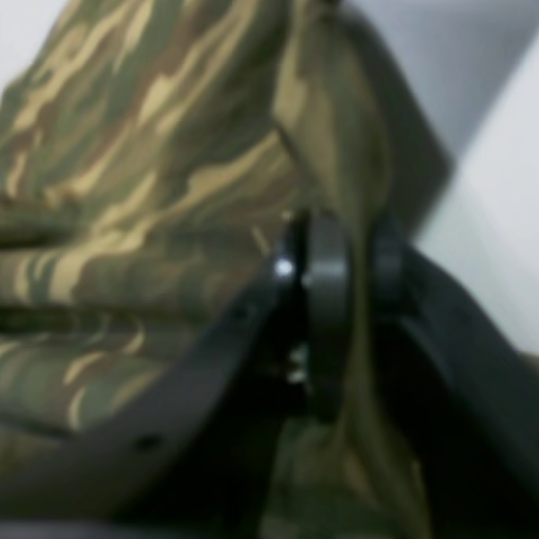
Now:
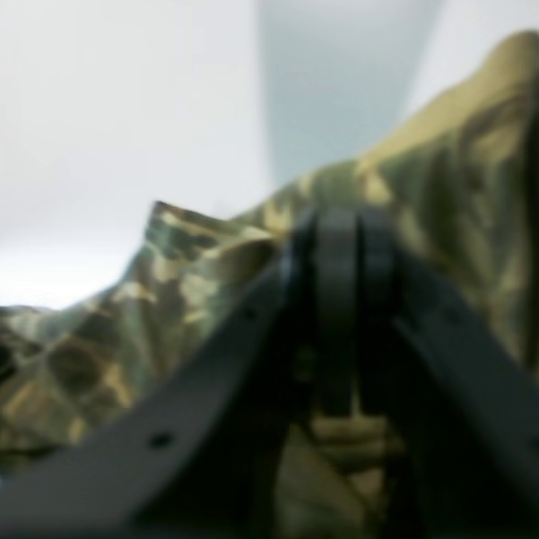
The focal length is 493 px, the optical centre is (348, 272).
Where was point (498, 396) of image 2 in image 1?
on the gripper
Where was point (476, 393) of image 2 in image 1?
on the gripper
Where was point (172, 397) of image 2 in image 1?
on the gripper
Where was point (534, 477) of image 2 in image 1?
on the gripper
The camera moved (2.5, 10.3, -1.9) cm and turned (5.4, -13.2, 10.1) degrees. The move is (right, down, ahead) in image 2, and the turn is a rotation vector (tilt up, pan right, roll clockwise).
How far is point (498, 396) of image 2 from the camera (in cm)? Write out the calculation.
Same point in image 1: it moves with the camera, so can't triangulate
Depth by eye ≈ 6.6 cm
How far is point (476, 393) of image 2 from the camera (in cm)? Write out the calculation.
Same point in image 1: it moves with the camera, so can't triangulate
Depth by eye ≈ 6.7 cm
